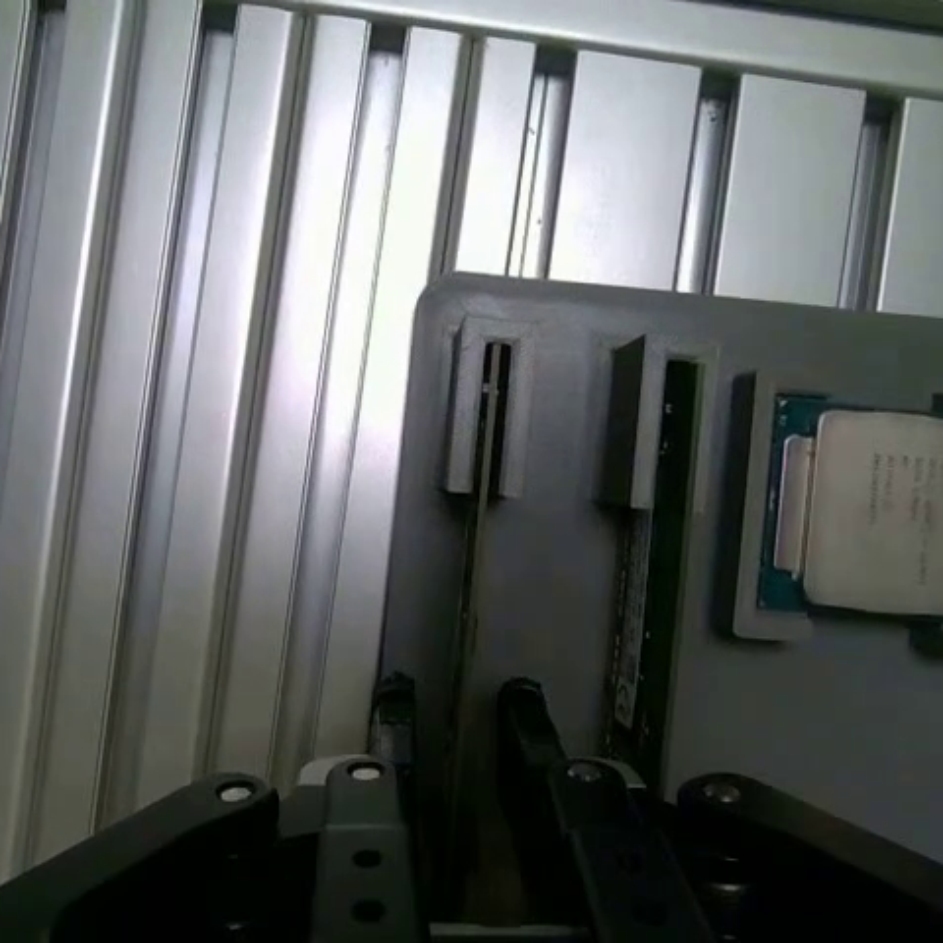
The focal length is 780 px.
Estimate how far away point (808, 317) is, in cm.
17.5
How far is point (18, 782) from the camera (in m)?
0.18
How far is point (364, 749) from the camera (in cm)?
18.0
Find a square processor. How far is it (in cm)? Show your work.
Position in the image: (890, 505)
Edges: (879, 612), (898, 413)
Size in pixels = √((898 - 879)² + (612 - 413)²) = 200 px
True size ≈ 4.2 cm
Depth = focal length × true size / size in pixels = 780 × 4.2 / 200 = 16.4 cm
